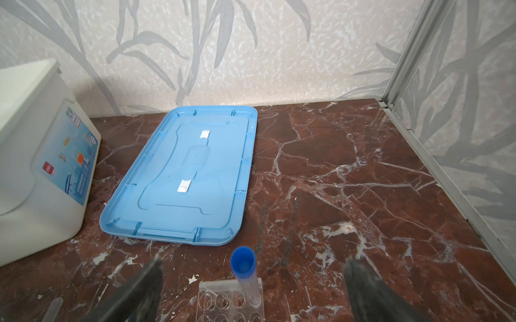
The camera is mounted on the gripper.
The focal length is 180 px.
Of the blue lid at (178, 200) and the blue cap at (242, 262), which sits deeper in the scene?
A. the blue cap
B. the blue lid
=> B
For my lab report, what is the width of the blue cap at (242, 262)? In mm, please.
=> 16 mm
